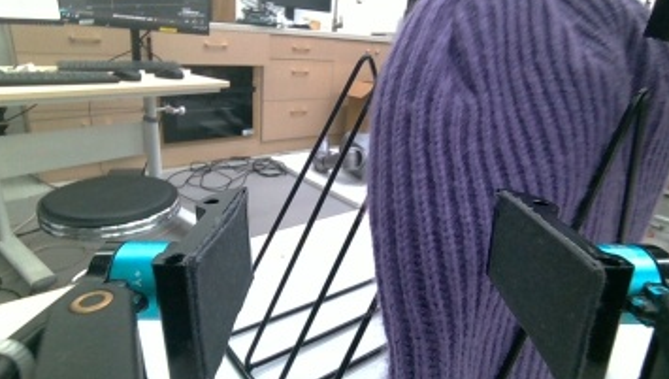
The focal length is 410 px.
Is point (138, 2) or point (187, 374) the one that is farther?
point (138, 2)

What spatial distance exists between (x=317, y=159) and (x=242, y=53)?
80.6 centimetres

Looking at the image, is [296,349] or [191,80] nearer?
[296,349]

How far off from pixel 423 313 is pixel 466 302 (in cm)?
1.3

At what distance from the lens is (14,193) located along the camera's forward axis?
1941mm

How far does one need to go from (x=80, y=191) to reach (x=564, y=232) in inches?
45.95

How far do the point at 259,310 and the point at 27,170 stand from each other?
162.3cm

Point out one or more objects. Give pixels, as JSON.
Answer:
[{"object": "black wire stand", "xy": [317, 300]}]

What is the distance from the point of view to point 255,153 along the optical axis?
286.4 centimetres

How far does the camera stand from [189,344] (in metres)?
0.07

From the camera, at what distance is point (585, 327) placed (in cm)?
6.7

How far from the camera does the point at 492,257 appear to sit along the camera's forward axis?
0.10 meters

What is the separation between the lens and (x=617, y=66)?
0.15m

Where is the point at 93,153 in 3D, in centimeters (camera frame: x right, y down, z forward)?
(-98.3, -14.6, 165.6)

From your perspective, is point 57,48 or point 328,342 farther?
point 57,48

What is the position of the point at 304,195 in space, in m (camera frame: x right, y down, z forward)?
(-0.166, 0.032, 2.256)

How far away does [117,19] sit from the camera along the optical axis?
1.53 m

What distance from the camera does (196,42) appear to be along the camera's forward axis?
2325 mm
